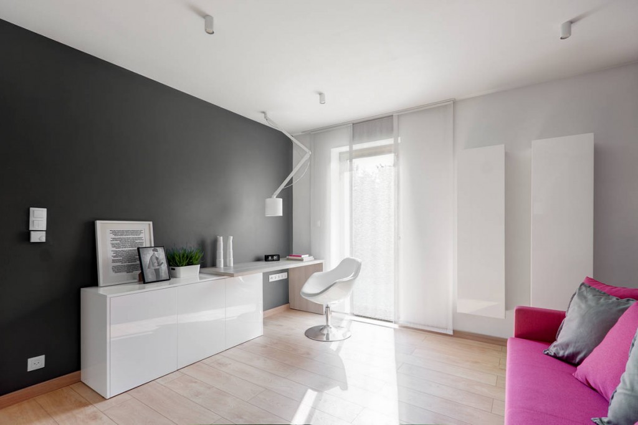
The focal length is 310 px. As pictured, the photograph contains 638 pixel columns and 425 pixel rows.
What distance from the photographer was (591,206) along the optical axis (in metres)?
2.52

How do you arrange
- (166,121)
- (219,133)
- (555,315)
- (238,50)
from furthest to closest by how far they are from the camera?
1. (219,133)
2. (166,121)
3. (238,50)
4. (555,315)

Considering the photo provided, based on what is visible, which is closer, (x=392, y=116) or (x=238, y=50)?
(x=238, y=50)

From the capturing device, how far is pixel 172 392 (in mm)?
2197

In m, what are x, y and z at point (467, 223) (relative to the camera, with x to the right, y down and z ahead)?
(1.48, 0.11, 3.12)

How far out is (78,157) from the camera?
2.42 m

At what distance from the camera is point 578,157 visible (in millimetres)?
2568

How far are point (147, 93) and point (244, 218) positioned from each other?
1.67 metres

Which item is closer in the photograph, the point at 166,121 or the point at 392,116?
the point at 166,121

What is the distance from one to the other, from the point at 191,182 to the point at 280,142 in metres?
1.62

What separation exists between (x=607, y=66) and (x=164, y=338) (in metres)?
4.30

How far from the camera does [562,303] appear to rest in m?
2.59

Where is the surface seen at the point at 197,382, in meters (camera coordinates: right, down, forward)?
(-0.91, 1.27, 2.33)

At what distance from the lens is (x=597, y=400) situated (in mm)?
1337

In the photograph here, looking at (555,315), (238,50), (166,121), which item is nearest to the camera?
(555,315)

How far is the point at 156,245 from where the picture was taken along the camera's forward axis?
2916mm

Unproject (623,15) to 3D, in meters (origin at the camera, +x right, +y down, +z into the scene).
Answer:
(1.95, -1.26, 2.01)

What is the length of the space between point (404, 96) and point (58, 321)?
3587 mm

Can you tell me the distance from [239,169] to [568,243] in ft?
11.0

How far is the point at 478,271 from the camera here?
3.05m

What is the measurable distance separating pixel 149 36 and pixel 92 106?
0.78 meters

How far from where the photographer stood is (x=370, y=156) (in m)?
3.91

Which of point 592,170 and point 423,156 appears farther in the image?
point 423,156
